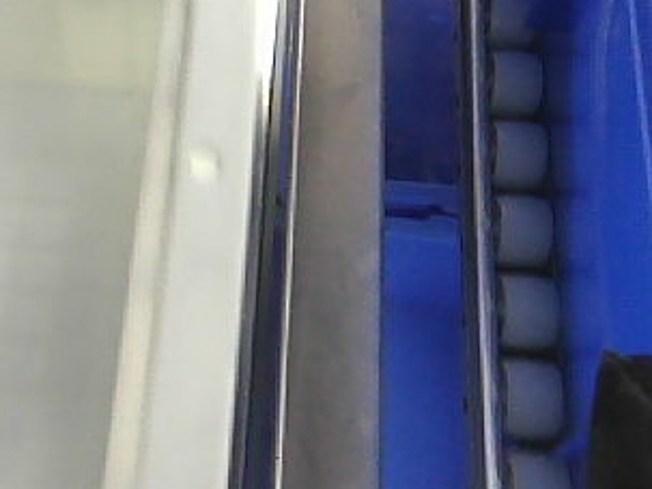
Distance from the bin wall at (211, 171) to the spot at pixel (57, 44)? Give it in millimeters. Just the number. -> 237
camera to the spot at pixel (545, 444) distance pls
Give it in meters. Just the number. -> 0.428
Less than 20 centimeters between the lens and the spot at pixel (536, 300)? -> No
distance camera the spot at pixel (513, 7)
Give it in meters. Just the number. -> 0.497
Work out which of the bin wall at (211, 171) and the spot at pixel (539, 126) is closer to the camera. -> bin wall at (211, 171)
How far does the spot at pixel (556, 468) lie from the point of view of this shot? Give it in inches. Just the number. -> 16.5
